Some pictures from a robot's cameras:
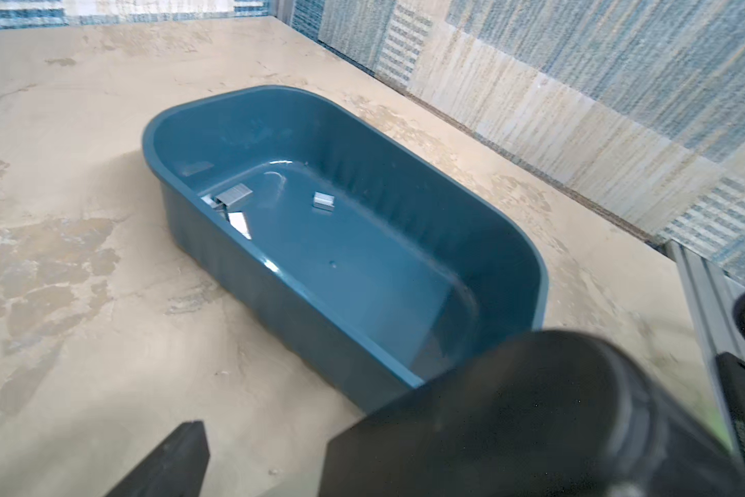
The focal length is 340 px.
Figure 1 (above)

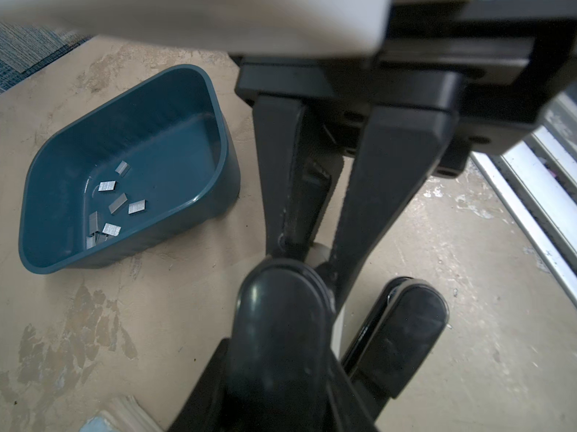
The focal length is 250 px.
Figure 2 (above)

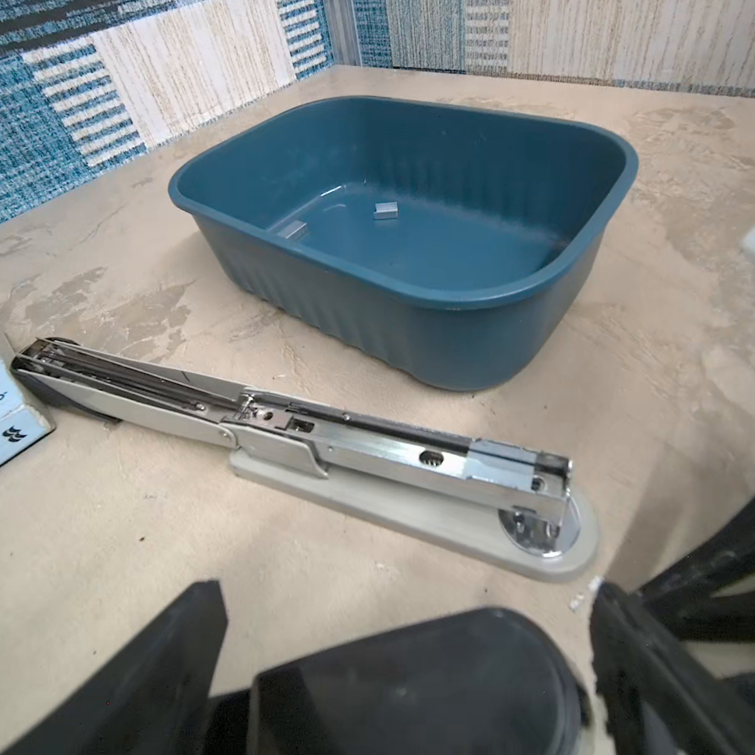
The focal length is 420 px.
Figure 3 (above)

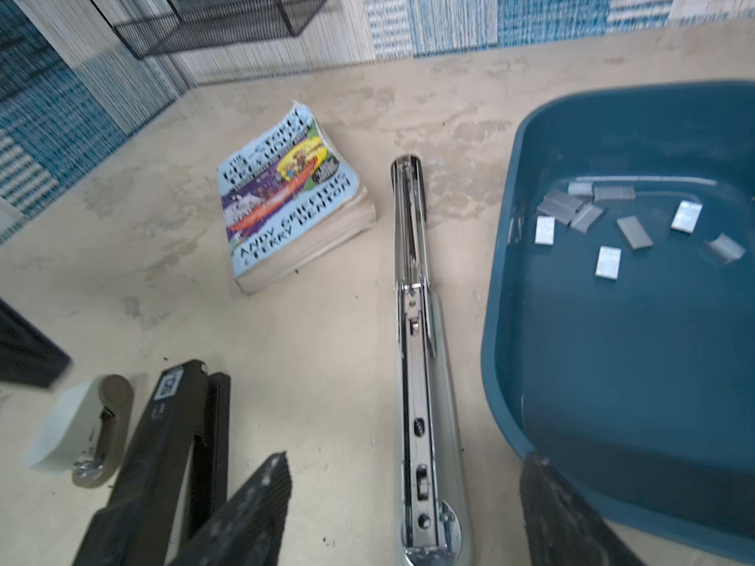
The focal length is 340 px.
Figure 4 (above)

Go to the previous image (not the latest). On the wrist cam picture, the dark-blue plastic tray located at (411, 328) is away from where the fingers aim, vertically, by 22 millimetres up.
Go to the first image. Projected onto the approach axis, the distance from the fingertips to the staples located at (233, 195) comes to 194 millimetres.
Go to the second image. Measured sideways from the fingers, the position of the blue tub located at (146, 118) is 153 millimetres left.
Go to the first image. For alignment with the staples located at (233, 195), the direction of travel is left.
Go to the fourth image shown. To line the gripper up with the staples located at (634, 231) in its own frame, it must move 14 millimetres up.
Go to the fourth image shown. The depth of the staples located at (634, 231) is 230 millimetres.
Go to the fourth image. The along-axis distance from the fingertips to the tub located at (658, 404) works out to 65 millimetres.
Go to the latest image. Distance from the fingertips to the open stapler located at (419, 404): 81 millimetres.
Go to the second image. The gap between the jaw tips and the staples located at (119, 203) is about 294 millimetres.
